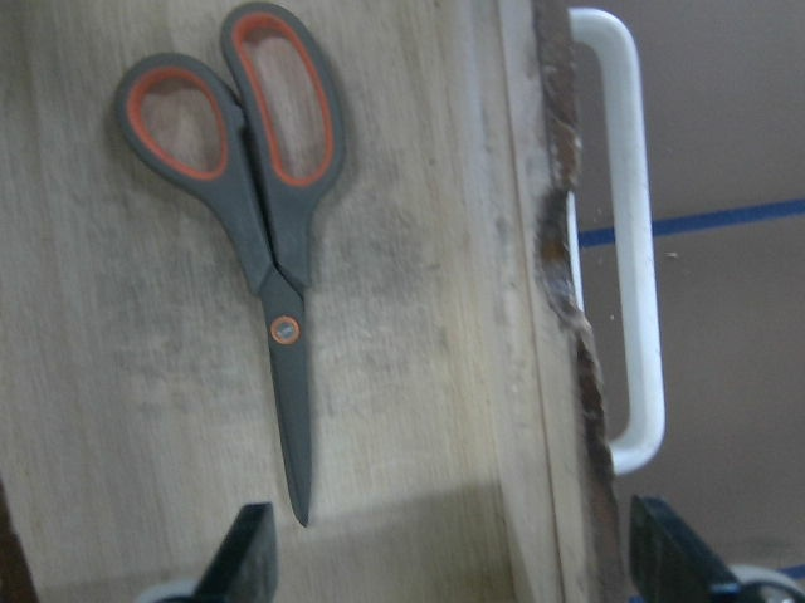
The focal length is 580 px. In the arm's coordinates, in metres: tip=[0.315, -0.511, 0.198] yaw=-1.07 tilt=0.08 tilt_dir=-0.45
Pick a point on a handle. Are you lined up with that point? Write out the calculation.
Handle: at (596, 30)
Going straight down, the gripper lands at: (423, 434)
Error right in the image: about 0.059 m
Error up in the image: about 0.147 m
Image right, in the arm's axes = (cos(yaw), sin(yaw)) = (cos(-1.07), sin(-1.07)) = (0.480, -0.877)
Image up, in the arm's axes = (-sin(yaw), cos(yaw)) = (0.877, 0.480)
Move = error right * image right + error up * image up = 0.059 * (0.480, -0.877) + 0.147 * (0.877, 0.480) = (0.157, 0.019) m
New position = tip + move = (0.315, -0.511) + (0.157, 0.019) = (0.472, -0.492) m
Distance to move = sqrt(0.157^2 + 0.019^2) = 0.158 m
Lined up (within 0.02 m)? 0.158 >= 0.02, so no
